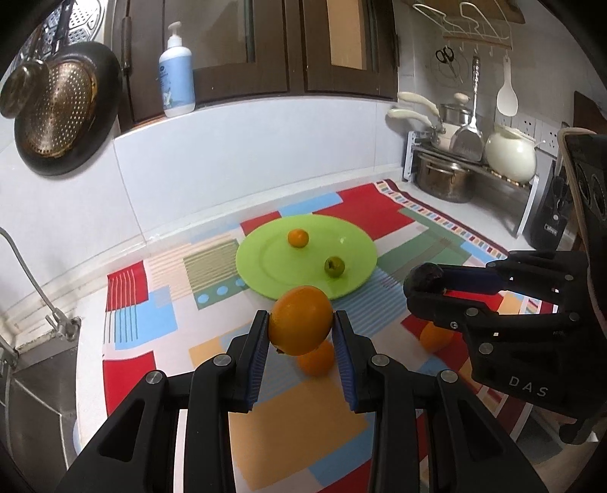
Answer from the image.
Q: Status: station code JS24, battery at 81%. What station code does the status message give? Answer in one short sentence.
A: The station code is JS24.
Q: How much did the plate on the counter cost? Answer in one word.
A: Unknown
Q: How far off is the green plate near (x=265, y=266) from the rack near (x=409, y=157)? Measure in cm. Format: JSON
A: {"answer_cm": 54.1}
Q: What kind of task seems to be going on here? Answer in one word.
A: Sorting
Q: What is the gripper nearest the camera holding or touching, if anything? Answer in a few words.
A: A round orange fruit
